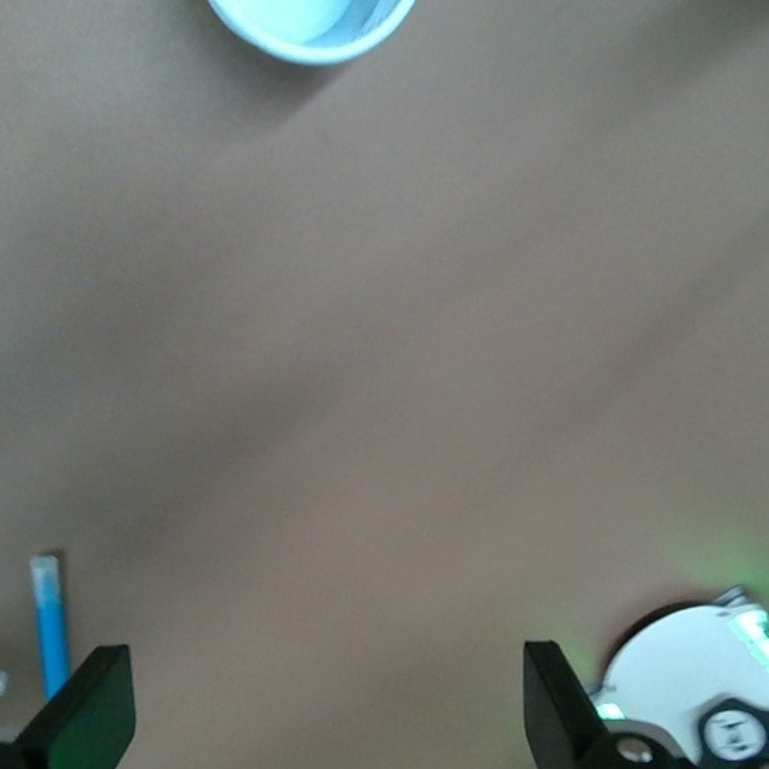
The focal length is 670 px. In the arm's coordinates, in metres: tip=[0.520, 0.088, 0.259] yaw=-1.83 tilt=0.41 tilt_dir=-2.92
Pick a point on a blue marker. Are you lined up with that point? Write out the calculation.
Blue marker: at (47, 566)
Spot straight below the gripper: (260, 315)
Error right in the picture ≈ -0.154 m
Error up in the picture ≈ -0.157 m
Picture right, in the arm's axes = (cos(yaw), sin(yaw)) = (cos(-1.83), sin(-1.83)) = (-0.256, -0.967)
Picture up, in the arm's axes = (-sin(yaw), cos(yaw)) = (0.967, -0.256)
Move = error right × picture right + error up × picture up = -0.154 × (-0.256, -0.967) + (-0.157) × (0.967, -0.256) = (-0.112, 0.189) m
New position = tip + move = (0.520, 0.088) + (-0.112, 0.189) = (0.408, 0.277) m
Distance to move = √((-0.112)² + 0.189²) = 0.220 m
Lined up (within 0.02 m)? 0.220 ≥ 0.02, so no
